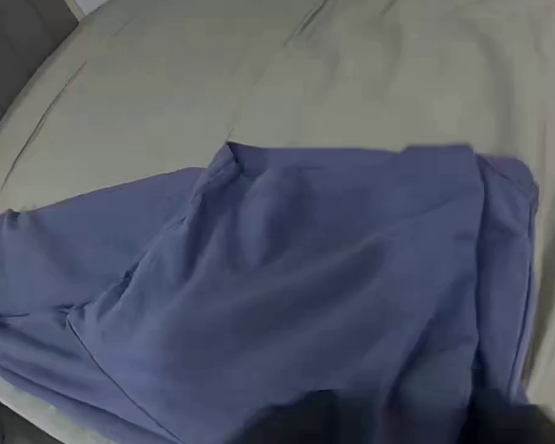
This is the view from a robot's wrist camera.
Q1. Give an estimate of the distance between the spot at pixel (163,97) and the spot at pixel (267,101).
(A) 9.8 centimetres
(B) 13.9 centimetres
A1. B

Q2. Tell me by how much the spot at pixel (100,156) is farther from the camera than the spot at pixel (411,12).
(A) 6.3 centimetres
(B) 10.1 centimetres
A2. A

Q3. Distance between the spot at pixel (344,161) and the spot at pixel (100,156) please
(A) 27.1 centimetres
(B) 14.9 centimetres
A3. A

